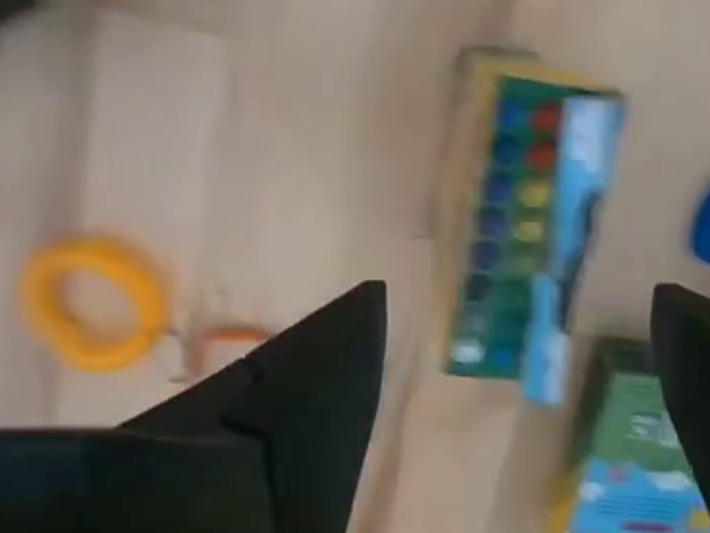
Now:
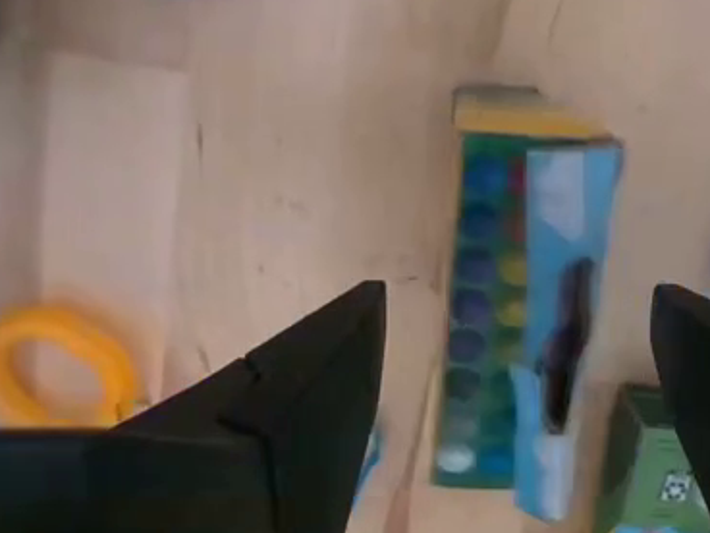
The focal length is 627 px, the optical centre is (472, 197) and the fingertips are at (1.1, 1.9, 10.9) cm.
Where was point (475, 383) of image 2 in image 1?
[488, 287]
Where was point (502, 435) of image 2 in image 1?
[511, 333]
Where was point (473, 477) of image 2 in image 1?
[481, 368]
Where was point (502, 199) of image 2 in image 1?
[527, 135]
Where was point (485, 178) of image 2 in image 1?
[513, 115]
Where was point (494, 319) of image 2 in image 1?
[511, 234]
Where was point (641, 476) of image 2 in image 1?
[610, 416]
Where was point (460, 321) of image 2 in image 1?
[483, 233]
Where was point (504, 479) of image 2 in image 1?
[510, 371]
